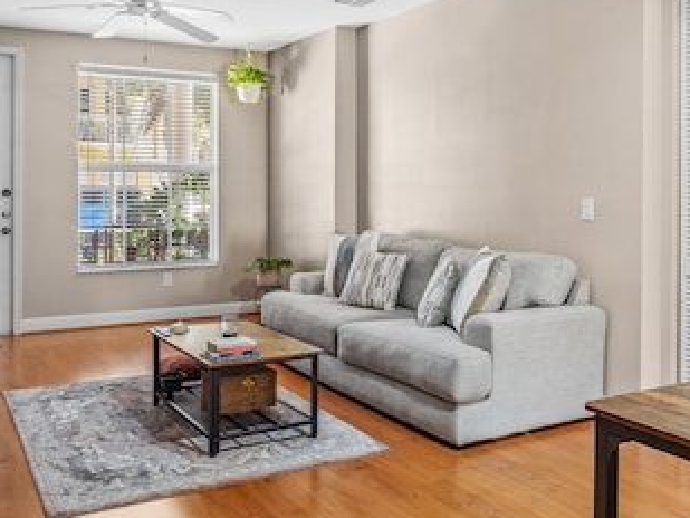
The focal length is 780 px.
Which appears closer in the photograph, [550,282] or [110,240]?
[550,282]

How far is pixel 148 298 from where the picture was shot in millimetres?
7218

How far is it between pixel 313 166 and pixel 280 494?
390 centimetres

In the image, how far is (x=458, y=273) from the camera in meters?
4.51

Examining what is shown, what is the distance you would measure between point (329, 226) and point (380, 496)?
11.6 feet

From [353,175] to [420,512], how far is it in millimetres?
3768

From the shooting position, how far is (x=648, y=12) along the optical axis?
3824 mm

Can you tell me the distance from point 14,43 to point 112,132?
106 centimetres

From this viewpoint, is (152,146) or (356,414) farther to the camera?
(152,146)

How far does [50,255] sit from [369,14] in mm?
3368

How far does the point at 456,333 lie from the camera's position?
4224 mm

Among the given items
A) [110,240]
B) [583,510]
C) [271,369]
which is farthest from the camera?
[110,240]

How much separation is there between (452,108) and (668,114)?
1.71 m

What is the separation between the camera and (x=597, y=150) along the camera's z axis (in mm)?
4155

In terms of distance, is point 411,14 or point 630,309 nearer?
point 630,309

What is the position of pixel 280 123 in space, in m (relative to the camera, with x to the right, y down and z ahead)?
(-0.60, -1.29, 7.35)

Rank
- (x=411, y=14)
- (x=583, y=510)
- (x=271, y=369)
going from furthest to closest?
1. (x=411, y=14)
2. (x=271, y=369)
3. (x=583, y=510)

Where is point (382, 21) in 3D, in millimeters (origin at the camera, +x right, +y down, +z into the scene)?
(307, -1891, 6040)

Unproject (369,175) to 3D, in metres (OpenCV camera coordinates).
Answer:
(0.21, -0.70, 6.38)

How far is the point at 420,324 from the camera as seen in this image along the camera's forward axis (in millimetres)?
4460

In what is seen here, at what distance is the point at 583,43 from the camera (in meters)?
4.20

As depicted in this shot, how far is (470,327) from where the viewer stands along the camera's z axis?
153 inches

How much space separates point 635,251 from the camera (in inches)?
156
